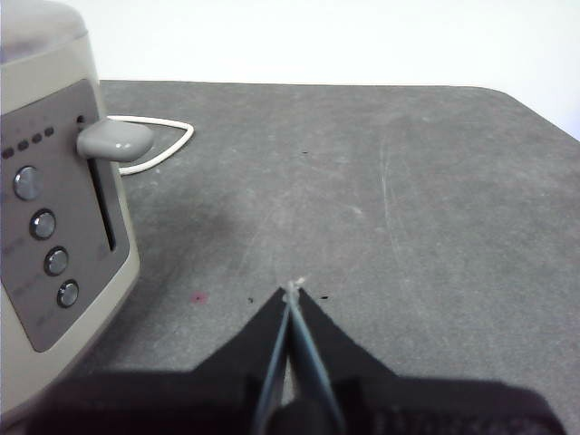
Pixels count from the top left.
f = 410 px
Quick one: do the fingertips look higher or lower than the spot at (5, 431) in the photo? The fingertips are higher in the photo.
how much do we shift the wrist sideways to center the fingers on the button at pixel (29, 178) Looks like 111 millimeters to the left.
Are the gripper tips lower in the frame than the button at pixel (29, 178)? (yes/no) Yes.
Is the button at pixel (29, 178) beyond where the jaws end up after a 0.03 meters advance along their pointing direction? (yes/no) Yes
